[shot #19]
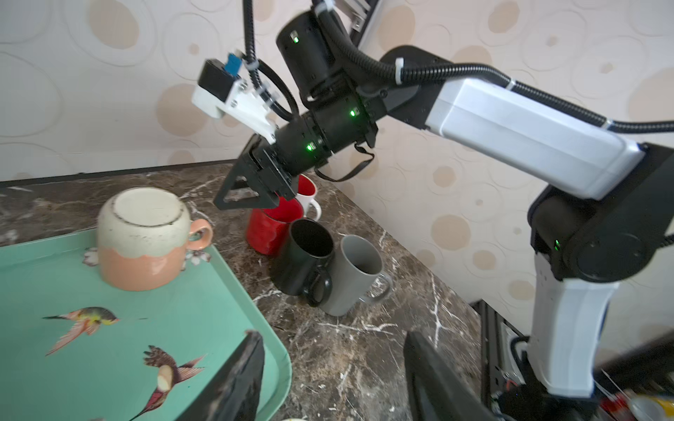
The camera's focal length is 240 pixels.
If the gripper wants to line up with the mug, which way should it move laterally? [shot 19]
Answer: Left
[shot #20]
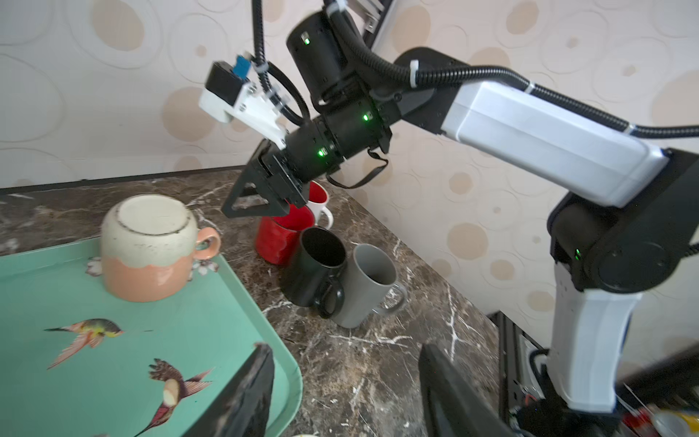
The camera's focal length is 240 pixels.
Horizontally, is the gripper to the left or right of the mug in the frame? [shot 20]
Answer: Right
